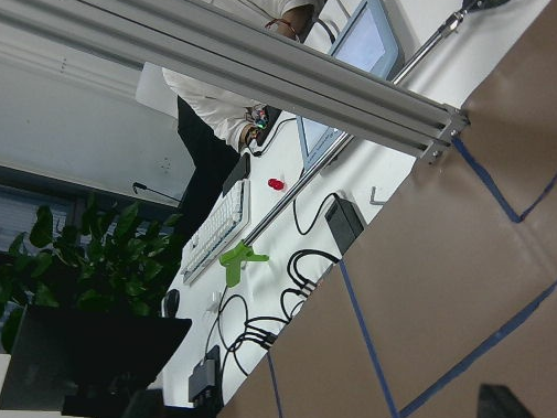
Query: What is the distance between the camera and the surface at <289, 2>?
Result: Roughly 56.3 inches from the viewpoint.
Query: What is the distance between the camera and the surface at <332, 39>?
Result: Roughly 42.0 inches from the viewpoint.
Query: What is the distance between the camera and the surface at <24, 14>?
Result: Roughly 16.3 inches from the viewpoint.
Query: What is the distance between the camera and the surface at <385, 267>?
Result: Roughly 25.4 inches from the viewpoint.
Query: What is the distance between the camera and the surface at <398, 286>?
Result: Roughly 24.2 inches from the viewpoint.
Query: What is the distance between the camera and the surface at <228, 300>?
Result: Roughly 49.8 inches from the viewpoint.
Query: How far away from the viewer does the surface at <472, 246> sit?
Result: Around 20.7 inches.
